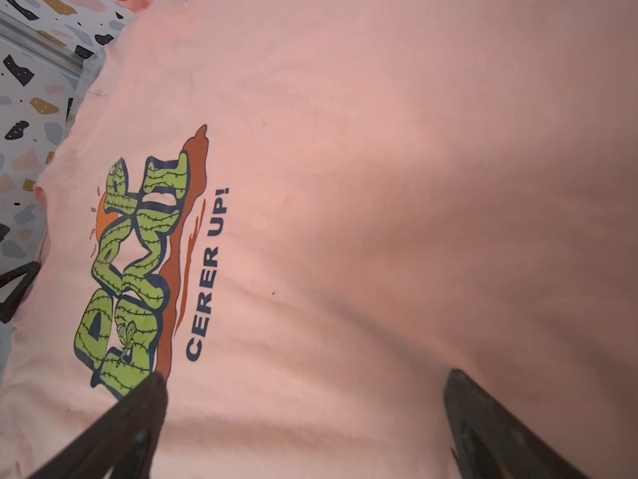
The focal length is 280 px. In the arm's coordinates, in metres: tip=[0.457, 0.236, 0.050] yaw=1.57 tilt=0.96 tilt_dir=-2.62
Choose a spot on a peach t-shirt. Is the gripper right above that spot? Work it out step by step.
Peach t-shirt: pixel (373, 181)
Going straight down, the gripper lands at: (347, 373)
Error right in the picture ~ 0.019 m
Error up in the picture ~ 0.076 m
Picture right, in the arm's axes = (cos(yaw), sin(yaw)) = (cos(1.57), sin(1.57)) = (0.001, 1.000)
Picture up, in the arm's axes = (-sin(yaw), cos(yaw)) = (-1.000, 0.001)
Move = error right * picture right + error up * picture up = 0.019 * (0.001, 1.000) + 0.076 * (-1.000, 0.001) = (-0.076, 0.019) m
Target = tip + move = (0.457, 0.236) + (-0.076, 0.019) = (0.381, 0.255) m
Length of the move = sqrt((-0.076)**2 + 0.019**2) = 0.078 m
Lined up (within 0.02 m)? 0.078 >= 0.02, so no
